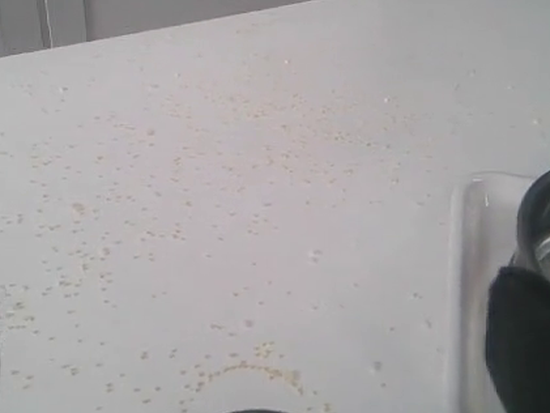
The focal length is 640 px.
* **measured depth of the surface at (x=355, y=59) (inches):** 20.3
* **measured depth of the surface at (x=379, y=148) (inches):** 16.4
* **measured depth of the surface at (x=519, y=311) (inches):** 4.4
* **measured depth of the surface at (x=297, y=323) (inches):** 11.8
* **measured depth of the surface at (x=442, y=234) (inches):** 14.0
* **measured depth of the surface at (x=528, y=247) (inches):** 10.7
